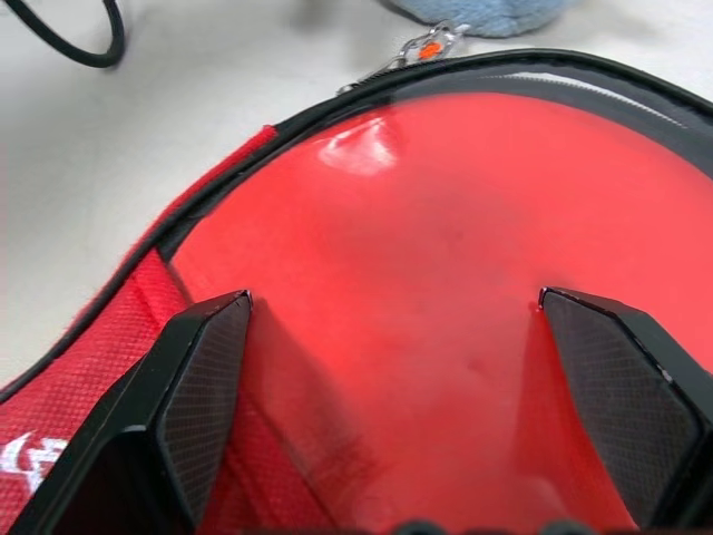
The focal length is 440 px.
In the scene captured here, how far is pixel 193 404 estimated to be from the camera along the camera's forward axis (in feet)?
0.225

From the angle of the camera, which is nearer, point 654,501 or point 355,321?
point 654,501

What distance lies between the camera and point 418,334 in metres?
0.104

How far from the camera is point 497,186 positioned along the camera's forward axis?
4.75 inches

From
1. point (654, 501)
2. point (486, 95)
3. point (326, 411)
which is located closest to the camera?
point (654, 501)

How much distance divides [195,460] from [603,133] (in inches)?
5.34

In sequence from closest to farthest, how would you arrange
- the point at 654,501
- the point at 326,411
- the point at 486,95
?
the point at 654,501, the point at 326,411, the point at 486,95

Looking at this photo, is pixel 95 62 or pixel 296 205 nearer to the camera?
pixel 296 205

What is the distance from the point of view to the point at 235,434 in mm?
89

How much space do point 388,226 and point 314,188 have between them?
0.91 inches

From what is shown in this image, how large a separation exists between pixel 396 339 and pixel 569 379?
37 mm

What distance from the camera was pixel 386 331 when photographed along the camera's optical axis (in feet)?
0.342

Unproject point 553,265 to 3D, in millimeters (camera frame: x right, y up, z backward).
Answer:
(51, 0, -111)

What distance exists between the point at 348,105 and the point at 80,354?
100mm

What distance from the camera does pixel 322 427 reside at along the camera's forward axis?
0.093 meters

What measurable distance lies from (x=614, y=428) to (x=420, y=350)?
0.041 meters

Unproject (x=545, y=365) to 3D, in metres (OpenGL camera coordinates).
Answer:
(0.044, -0.022, -0.097)

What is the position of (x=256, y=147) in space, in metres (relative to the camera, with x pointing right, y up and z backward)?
(-0.028, 0.036, -0.131)

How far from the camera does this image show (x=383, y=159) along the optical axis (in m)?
0.125

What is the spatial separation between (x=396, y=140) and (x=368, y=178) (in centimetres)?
1.6

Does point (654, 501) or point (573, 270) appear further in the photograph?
point (573, 270)

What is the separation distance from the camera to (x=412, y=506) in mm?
85

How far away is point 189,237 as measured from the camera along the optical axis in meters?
0.115
